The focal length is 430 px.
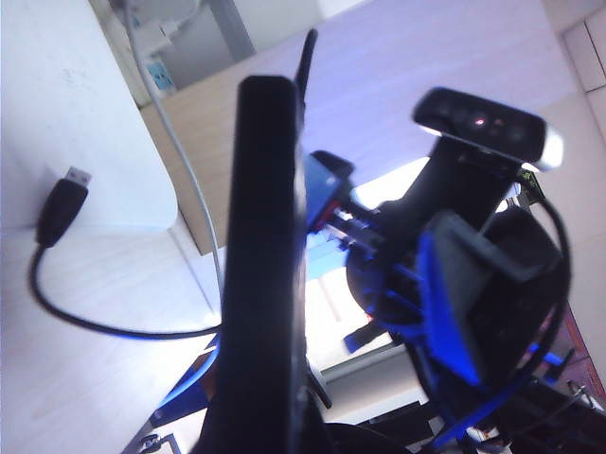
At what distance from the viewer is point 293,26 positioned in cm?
69.0

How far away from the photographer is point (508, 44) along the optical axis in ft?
1.742

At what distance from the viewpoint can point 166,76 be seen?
628 mm

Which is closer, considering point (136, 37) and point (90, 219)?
point (90, 219)

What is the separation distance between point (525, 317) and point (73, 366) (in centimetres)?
26.7

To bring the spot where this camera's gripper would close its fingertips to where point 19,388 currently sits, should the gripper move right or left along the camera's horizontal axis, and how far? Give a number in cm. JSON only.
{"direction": "left", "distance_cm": 15.0}

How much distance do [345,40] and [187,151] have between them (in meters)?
0.241

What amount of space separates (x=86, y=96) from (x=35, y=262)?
0.126 meters

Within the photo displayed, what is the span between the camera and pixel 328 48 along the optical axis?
1.739 ft

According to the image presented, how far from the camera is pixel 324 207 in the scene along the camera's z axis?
22.6cm

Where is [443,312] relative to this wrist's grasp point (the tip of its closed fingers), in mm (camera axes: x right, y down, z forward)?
(60, -6, 69)

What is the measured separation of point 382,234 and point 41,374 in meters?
0.214

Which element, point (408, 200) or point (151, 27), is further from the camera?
point (151, 27)

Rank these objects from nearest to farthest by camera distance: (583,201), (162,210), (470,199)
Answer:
(470,199) < (162,210) < (583,201)

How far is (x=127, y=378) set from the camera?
32.5cm

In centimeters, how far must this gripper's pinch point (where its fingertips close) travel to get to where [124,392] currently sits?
26.9

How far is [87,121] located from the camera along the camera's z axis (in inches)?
12.01

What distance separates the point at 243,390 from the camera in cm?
7.0

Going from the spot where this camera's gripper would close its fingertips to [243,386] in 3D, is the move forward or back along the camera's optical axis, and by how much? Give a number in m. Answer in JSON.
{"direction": "back", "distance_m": 0.024}

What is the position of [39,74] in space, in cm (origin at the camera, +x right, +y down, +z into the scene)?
(-17.0, -9.7, 27.0)

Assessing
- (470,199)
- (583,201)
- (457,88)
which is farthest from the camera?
(583,201)

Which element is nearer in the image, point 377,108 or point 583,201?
point 377,108

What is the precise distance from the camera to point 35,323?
0.263 meters

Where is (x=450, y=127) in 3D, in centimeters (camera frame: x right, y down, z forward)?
(7.7, -5.6, 23.8)

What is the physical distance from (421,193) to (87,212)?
0.198 metres

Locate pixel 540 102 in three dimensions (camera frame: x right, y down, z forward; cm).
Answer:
(28.9, -15.9, 54.6)

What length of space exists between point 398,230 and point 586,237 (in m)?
4.150
